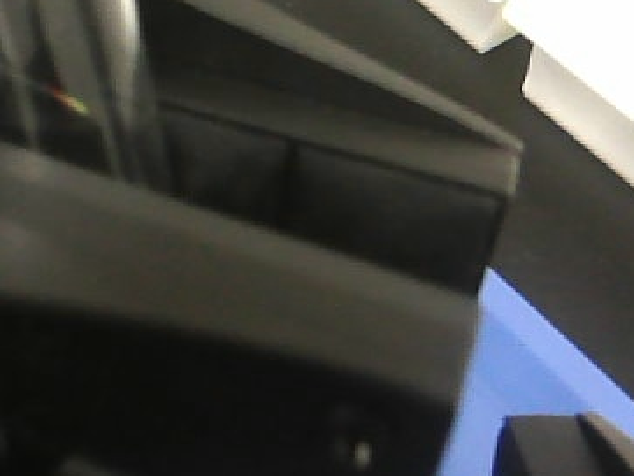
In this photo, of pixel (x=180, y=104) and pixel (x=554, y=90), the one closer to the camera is pixel (x=180, y=104).
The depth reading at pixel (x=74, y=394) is 6.6 centimeters.
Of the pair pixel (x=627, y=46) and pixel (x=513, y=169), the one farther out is pixel (x=627, y=46).
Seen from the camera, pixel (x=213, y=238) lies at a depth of 6.9 centimeters.
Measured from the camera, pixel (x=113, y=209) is 7.0 centimeters away.
